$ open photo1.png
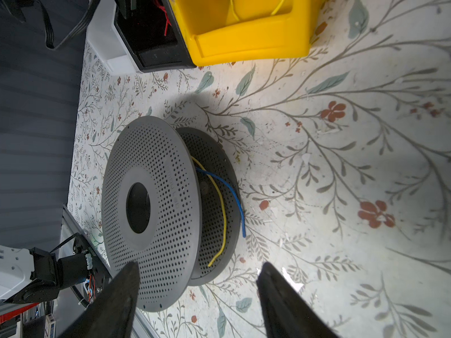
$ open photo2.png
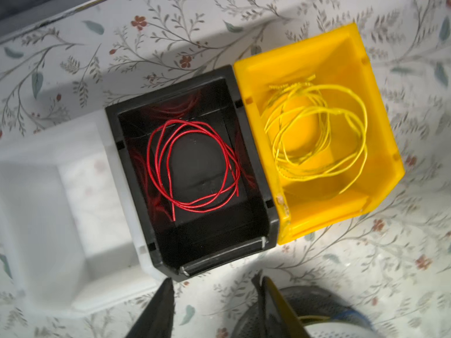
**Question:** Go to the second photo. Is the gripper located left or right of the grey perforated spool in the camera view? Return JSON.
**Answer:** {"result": "left"}

